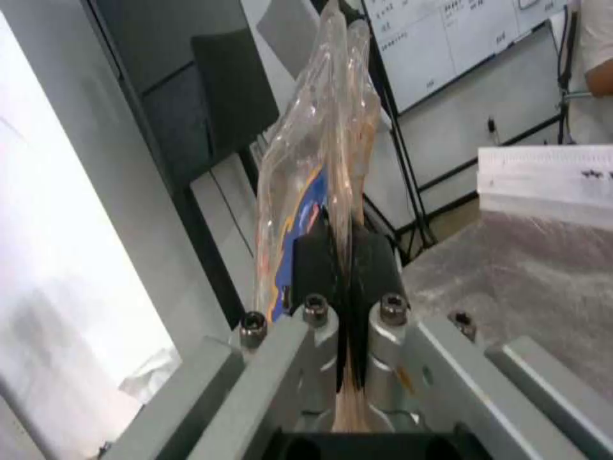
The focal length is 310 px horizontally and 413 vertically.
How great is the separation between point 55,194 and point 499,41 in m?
2.910

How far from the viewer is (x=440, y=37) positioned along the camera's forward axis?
2456 mm

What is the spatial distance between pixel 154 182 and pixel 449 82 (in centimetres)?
245.0

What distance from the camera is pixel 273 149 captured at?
0.163 meters

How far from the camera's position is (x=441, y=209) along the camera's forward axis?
3.019 m

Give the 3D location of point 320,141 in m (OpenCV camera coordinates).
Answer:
(0.006, -0.030, 0.143)

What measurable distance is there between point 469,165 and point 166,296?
288.2 cm

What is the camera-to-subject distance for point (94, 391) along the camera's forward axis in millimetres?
839

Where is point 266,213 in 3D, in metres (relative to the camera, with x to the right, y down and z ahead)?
(-0.022, -0.006, 0.165)

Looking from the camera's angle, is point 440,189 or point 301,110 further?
point 440,189

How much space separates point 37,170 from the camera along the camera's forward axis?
0.670 meters

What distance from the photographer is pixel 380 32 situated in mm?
2482

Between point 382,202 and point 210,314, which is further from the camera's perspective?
point 382,202

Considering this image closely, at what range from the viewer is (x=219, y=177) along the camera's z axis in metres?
1.110

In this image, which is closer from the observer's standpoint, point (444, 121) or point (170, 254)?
point (170, 254)

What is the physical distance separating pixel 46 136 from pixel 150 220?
0.791ft

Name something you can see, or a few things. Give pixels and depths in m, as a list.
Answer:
- plastic bag (319, 140): 0.143 m

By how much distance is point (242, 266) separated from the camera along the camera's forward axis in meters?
1.091
